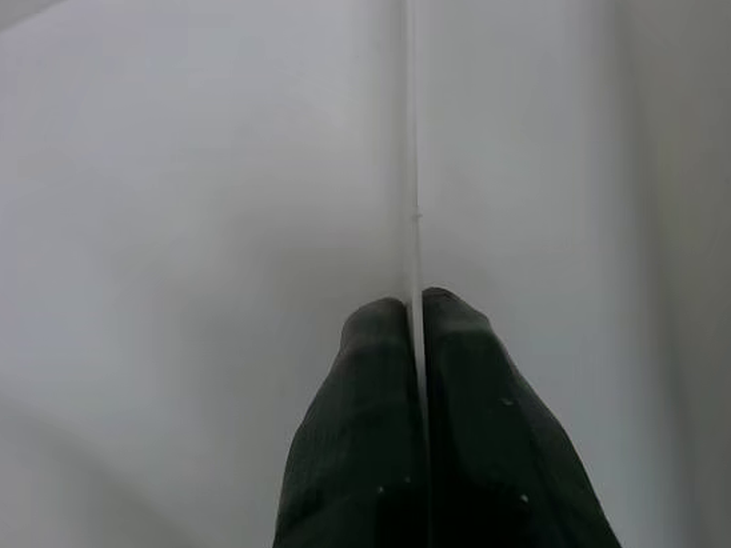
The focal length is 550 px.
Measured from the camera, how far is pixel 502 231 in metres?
0.109

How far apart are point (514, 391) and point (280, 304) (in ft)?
0.200

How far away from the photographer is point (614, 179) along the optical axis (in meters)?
0.109

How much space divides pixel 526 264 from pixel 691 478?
46 millimetres

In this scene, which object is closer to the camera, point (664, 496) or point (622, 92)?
point (664, 496)

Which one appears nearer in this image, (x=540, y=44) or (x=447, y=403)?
(x=447, y=403)

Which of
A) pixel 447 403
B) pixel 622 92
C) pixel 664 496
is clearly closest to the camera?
pixel 447 403

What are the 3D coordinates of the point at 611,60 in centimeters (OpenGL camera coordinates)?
(5.3, 4.6, -11.6)

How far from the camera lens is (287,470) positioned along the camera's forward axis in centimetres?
6.7

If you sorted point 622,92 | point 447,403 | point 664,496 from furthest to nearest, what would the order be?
1. point 622,92
2. point 664,496
3. point 447,403

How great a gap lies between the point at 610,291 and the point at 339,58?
78 mm

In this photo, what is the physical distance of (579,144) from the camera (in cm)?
11.3

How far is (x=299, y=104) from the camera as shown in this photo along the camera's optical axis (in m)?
0.124

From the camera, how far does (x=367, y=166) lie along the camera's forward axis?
11.2cm

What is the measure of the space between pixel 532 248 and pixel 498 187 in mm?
16

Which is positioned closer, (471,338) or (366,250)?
(471,338)

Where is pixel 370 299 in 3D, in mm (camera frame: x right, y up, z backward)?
(1, -5, -109)

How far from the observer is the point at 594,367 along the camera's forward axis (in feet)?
0.318

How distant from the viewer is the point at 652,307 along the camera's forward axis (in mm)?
98

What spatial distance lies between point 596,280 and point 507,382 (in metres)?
0.048

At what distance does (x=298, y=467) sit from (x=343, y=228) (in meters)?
0.057

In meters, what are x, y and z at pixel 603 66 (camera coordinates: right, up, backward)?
(0.052, 0.045, -0.116)

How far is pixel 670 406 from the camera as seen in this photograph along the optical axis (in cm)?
9.1
